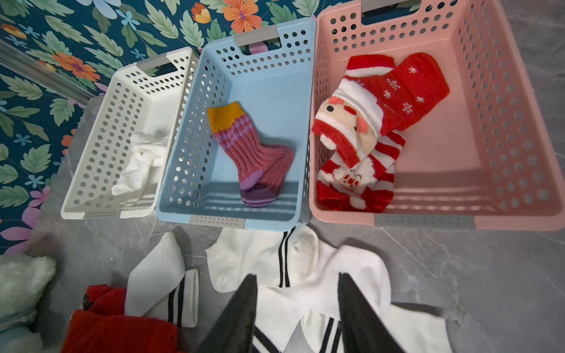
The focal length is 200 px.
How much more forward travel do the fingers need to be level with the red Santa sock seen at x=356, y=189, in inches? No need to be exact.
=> 6 in
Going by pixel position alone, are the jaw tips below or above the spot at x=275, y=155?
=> below
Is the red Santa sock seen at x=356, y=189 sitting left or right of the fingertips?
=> right
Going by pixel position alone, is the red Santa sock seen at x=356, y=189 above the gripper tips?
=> yes
